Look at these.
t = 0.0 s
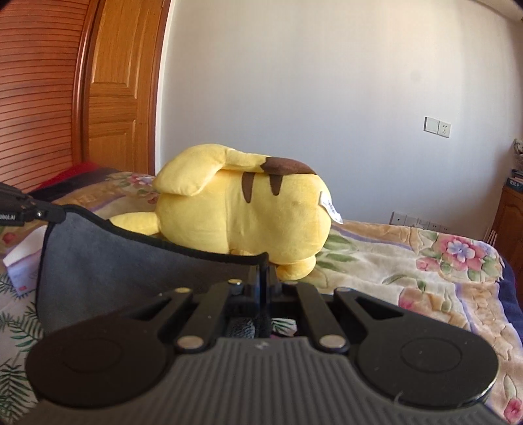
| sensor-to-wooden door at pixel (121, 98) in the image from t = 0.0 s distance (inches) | 48.6 |
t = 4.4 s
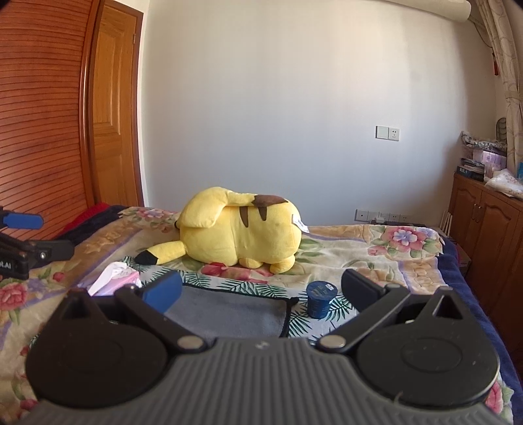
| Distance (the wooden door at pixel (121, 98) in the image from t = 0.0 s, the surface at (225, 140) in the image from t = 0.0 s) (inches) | 30.6 |
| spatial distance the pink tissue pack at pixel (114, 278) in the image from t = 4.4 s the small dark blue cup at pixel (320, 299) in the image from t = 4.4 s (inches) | 18.2 |
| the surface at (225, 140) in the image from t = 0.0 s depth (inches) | 58.7 |
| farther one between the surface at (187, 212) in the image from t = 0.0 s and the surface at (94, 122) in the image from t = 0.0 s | surface at (94, 122) in the image from t = 0.0 s |
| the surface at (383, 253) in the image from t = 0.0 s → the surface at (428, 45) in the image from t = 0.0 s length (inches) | 49.5 |
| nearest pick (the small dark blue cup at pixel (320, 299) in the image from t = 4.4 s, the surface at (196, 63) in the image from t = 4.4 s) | small dark blue cup at pixel (320, 299) in the image from t = 4.4 s |
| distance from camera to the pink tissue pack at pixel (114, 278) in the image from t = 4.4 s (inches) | 18.7 |
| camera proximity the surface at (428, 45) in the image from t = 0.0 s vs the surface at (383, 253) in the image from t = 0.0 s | surface at (383, 253) in the image from t = 0.0 s |
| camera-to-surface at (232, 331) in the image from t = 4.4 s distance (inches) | 16.6 |
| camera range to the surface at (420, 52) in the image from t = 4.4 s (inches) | 42.7 |
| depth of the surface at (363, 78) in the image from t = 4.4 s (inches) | 50.0 |
